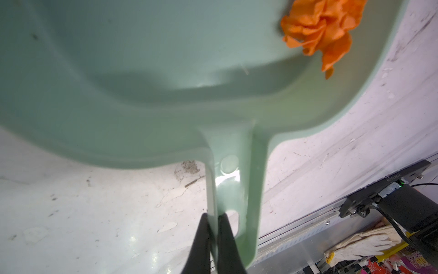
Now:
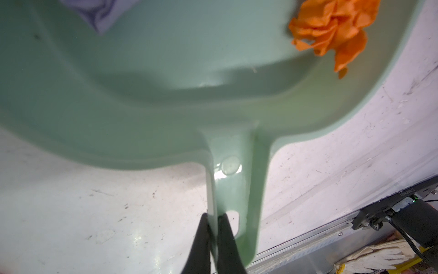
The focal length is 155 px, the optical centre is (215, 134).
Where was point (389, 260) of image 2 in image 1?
[376, 246]
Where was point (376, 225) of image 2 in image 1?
[363, 212]
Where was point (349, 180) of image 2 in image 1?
[332, 164]
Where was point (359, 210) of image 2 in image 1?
[346, 197]
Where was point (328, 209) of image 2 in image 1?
[312, 196]
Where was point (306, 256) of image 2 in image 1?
[294, 246]
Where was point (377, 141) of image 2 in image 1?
[360, 118]
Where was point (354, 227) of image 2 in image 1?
[341, 215]
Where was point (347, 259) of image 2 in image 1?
[336, 247]
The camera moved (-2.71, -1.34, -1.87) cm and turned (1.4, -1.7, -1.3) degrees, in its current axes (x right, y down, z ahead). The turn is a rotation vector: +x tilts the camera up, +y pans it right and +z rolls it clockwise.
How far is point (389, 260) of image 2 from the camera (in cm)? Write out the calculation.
In image 1: (376, 246)
Lens distortion: small, but non-square pixels can throw off triangulation
Depth by eye ≈ 51.6 cm
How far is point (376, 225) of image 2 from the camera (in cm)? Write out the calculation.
In image 1: (363, 212)
Lens distortion: small, but non-square pixels can throw off triangulation
Depth by eye ≈ 30.8 cm
